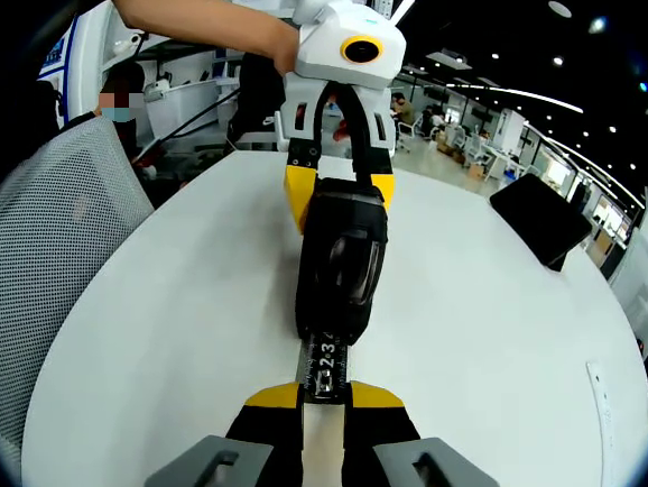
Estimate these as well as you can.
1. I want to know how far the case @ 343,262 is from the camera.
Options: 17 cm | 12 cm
12 cm
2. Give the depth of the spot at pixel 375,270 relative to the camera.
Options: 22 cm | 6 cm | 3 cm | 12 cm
12 cm
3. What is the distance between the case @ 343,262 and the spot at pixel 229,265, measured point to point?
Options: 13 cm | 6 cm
13 cm
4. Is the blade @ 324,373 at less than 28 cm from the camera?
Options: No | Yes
Yes
